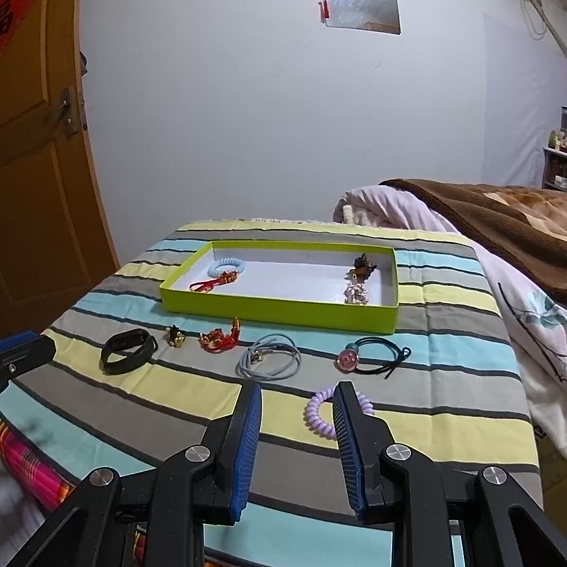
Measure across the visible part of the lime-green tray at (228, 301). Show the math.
Physical span ≈ 29.5 cm
Opposite edges: (170, 274), (397, 291)
Span in pixels = sqrt((397 - 170)^2 + (291 - 274)^2) = 228 px
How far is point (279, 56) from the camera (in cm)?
108.7
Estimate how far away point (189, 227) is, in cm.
65.6
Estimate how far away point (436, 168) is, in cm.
153.8
